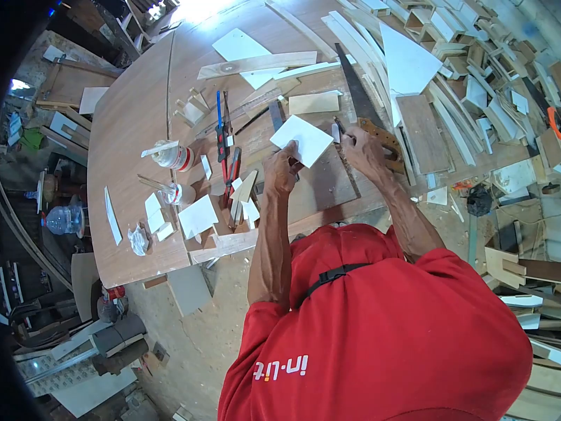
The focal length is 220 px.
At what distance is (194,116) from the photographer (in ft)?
2.131

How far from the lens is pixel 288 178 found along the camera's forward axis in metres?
0.427

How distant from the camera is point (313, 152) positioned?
43.5 centimetres

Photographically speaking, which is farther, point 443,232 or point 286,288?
point 443,232

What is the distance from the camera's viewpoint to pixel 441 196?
3.439 feet

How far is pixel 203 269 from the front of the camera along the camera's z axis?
1518 mm

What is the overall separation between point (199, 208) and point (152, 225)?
0.244 m

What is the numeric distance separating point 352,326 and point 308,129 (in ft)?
1.280

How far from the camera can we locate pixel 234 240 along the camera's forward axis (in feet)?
1.977

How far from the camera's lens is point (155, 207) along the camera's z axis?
0.639m

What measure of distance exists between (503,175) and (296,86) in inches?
28.14

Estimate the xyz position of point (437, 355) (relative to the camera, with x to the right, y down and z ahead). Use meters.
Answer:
(0.135, 0.132, 0.122)

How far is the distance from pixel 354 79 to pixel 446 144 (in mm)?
325

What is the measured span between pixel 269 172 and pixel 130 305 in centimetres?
247.8

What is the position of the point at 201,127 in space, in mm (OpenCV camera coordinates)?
(-270, -274, 651)

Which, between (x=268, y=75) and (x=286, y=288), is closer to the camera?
(x=286, y=288)

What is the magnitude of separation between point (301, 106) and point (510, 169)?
0.708 metres

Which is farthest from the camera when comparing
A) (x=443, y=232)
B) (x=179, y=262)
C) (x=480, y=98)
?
(x=443, y=232)

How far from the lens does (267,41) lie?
22.86 inches

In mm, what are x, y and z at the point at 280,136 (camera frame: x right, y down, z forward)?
(-2, -170, 476)

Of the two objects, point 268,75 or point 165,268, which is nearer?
point 268,75

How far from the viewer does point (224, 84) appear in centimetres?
63.5

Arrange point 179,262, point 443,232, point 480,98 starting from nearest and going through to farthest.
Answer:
point 480,98 < point 179,262 < point 443,232
